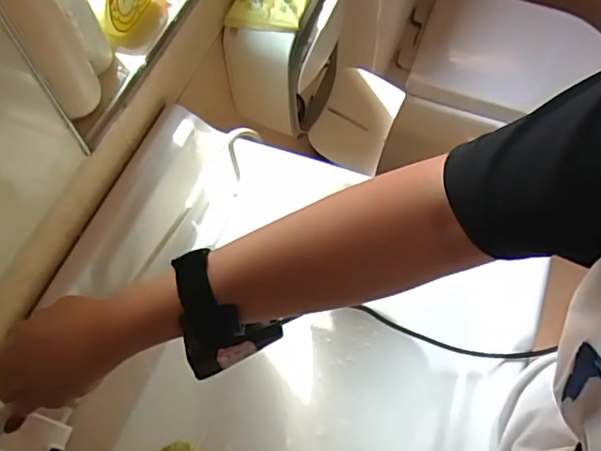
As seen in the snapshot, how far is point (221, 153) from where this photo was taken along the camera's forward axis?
648 millimetres

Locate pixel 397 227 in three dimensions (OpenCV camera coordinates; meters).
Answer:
(0.057, 0.000, 0.318)

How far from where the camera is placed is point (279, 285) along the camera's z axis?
1.106 ft

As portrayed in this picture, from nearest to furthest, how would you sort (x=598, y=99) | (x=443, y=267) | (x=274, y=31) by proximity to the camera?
(x=598, y=99)
(x=443, y=267)
(x=274, y=31)

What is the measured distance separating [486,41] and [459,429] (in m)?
0.94

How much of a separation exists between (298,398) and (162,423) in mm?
195

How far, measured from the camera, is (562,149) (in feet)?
0.84

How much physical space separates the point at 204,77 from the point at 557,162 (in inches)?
24.56

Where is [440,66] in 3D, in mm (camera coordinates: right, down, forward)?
(309, -352, 1165)

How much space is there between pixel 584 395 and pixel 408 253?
0.14m

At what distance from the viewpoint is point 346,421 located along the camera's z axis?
2.103 ft

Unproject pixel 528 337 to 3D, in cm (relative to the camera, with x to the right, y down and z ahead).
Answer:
(22.2, 10.7, 53.4)

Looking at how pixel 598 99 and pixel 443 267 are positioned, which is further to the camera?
pixel 443 267

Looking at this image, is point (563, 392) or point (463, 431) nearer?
point (563, 392)

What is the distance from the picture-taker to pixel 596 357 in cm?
30.7

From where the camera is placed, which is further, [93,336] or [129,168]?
[129,168]

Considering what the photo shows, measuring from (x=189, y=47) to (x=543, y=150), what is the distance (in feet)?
1.66

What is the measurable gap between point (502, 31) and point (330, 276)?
108.4 centimetres

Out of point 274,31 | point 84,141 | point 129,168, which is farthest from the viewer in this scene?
point 274,31

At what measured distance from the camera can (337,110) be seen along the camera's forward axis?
2.991 ft

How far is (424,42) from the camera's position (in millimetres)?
1187

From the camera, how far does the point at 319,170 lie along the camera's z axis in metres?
0.63

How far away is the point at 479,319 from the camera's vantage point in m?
0.54
